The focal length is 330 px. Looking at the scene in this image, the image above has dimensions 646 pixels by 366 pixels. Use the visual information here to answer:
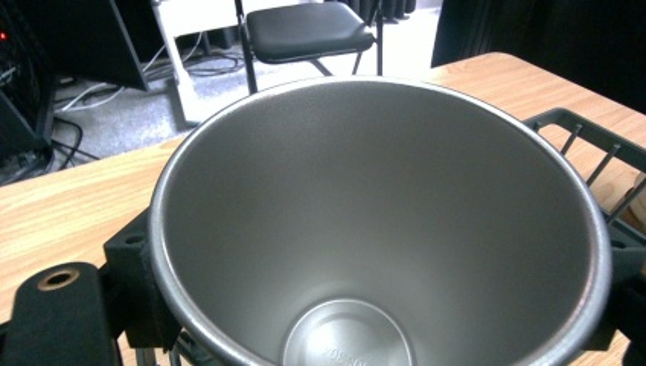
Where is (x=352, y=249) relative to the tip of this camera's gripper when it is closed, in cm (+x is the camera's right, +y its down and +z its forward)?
(0.1, 1.6, 0.4)

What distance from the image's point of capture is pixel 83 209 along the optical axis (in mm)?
277

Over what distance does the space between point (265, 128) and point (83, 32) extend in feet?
5.500

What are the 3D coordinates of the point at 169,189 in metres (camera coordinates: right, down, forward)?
(-0.031, 0.001, 0.067)

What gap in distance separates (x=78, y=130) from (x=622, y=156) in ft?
5.811

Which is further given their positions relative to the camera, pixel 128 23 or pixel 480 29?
pixel 128 23

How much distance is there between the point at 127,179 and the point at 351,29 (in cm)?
86.6

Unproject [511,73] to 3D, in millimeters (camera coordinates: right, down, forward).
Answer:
(248, -145, 434)

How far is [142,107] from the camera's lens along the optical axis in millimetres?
1550

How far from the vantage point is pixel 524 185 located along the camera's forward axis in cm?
7.5

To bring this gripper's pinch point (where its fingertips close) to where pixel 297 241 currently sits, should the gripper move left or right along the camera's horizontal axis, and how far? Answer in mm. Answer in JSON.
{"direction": "left", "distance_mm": 18}

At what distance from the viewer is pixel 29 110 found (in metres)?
1.298

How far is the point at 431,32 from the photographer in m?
2.028

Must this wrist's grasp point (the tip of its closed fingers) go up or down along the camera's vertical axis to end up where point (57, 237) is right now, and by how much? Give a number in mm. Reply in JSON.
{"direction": "down", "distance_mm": 35}

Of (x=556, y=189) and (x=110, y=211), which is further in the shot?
(x=110, y=211)

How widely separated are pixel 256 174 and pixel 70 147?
160.9cm

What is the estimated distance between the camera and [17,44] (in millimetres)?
1375

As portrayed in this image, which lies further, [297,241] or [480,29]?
[480,29]

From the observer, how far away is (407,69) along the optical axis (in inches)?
67.31

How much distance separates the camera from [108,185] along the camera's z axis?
29.8 centimetres

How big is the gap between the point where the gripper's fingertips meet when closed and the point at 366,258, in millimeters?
20

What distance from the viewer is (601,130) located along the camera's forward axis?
0.559 ft

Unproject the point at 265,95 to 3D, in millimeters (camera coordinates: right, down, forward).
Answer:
(-15, -24, 89)

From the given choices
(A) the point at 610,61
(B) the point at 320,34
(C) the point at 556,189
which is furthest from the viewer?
(A) the point at 610,61

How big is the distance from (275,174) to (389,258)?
4.9 cm

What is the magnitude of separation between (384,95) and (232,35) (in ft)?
6.814

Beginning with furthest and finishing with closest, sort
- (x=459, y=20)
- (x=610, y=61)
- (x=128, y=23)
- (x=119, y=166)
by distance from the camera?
1. (x=128, y=23)
2. (x=459, y=20)
3. (x=610, y=61)
4. (x=119, y=166)
